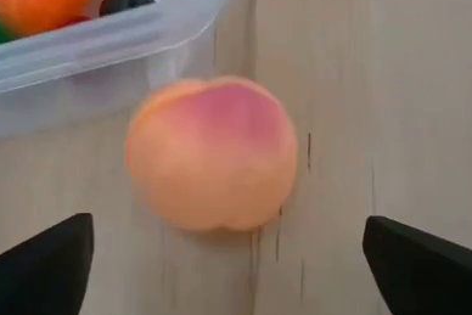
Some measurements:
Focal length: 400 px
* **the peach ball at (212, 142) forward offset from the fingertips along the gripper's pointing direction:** 8 millimeters
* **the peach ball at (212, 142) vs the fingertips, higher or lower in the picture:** higher
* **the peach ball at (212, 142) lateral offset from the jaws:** left 4 millimeters
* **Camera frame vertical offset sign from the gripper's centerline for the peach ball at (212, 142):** up
